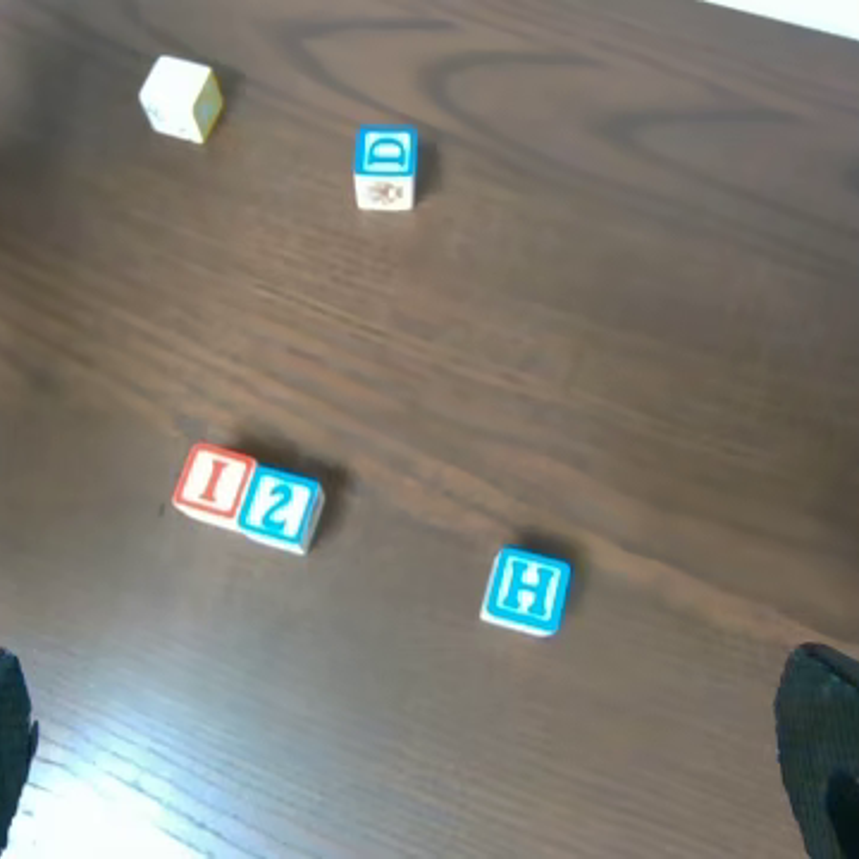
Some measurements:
> In image space from the wrist cam, does the gripper go up or down toward the white block at [177, 96]? Reply in plain English.
That's a move up.
> How far do the fingertips need to slide left or right to match up with the white block at [177, 96]? Reply in plain English.
Around 11.4 cm to the left.
> How far is the white block at [177, 96] from where the picture was taken? Reply in plain English.
It's roughly 40.4 cm from the lens.
